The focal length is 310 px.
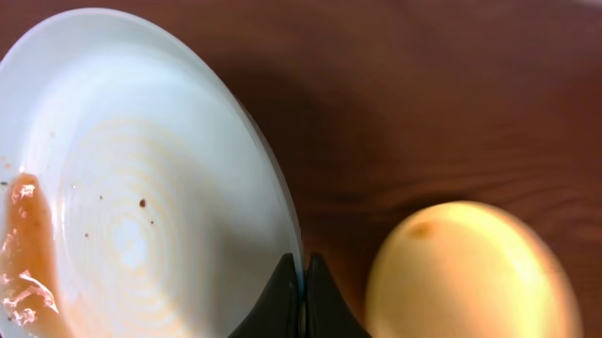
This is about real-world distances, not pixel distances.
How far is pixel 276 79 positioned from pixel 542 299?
0.333m

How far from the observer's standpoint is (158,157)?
0.117m

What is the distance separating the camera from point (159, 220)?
0.120 metres

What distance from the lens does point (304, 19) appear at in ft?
1.087

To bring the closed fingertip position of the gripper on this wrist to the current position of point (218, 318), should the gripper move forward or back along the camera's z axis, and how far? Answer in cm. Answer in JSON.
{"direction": "forward", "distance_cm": 2.2}

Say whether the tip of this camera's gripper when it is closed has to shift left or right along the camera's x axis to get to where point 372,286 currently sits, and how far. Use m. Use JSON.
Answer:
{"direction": "right", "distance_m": 0.064}

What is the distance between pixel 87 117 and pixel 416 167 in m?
0.274

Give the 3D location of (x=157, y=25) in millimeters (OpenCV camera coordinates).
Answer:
(-137, -138, 294)

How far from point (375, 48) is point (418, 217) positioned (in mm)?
190

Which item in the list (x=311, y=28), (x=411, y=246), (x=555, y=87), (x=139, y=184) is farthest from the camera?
(x=555, y=87)

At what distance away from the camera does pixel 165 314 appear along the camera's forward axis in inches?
4.85

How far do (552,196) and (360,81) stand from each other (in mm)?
245

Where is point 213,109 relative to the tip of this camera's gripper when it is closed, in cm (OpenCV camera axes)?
(-2.9, -5.5, 1.0)

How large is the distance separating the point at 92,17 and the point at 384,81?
0.907 feet

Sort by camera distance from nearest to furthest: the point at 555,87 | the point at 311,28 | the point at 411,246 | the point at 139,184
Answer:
1. the point at 139,184
2. the point at 411,246
3. the point at 311,28
4. the point at 555,87

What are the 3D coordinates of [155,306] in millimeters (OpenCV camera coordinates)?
(-59, 57, 124)

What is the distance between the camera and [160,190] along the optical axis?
0.389 feet

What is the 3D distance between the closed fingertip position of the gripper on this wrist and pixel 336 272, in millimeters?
177

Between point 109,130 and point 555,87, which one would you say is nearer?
point 109,130

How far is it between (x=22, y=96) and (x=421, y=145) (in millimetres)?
308

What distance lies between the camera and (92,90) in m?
0.125

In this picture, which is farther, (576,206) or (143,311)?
(576,206)

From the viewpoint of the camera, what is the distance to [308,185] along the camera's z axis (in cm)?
27.8

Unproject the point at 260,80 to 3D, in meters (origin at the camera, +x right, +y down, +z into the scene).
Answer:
(-0.037, -0.086, 0.299)

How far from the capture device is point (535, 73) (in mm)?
380

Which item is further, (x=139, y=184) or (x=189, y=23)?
(x=189, y=23)

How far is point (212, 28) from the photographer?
0.305 meters
